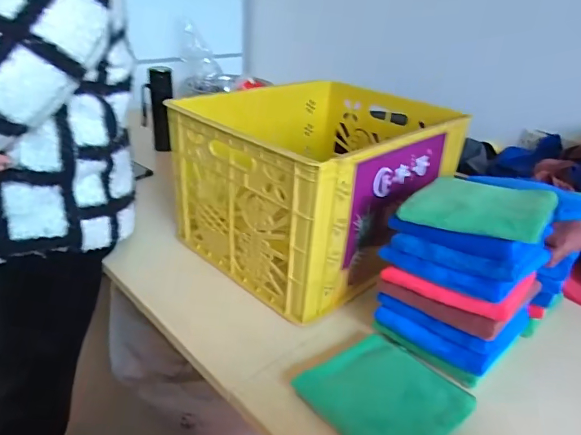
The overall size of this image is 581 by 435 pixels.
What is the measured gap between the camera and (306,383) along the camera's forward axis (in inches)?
23.42

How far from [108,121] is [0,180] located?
0.630ft

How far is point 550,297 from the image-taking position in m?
0.705

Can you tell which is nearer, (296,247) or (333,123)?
(296,247)

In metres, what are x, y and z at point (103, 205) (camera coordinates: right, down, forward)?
(-0.338, -0.021, 0.795)

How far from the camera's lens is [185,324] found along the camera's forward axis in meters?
0.713

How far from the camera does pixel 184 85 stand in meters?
1.816

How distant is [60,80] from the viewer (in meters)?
0.652

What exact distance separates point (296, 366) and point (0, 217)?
53.6cm

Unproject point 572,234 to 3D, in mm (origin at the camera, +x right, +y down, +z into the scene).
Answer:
(413, 24, 644)

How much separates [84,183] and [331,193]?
1.463 ft

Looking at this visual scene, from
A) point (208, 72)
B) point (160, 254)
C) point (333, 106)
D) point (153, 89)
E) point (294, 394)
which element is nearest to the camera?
point (294, 394)

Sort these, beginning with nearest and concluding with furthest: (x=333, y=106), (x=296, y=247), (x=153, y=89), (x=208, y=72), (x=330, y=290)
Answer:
(x=296, y=247) < (x=330, y=290) < (x=333, y=106) < (x=153, y=89) < (x=208, y=72)

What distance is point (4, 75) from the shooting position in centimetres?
58.4

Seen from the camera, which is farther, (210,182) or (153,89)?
(153,89)

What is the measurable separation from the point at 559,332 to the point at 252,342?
64.2 centimetres

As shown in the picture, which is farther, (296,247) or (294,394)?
(296,247)

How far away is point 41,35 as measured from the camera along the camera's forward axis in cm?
60.3

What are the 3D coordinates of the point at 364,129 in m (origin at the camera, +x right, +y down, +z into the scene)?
(0.187, -0.223, 1.109)

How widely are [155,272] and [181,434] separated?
62.3cm

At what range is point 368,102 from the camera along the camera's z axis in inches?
43.93

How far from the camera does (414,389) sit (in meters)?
0.597

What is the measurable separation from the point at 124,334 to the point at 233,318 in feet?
2.910
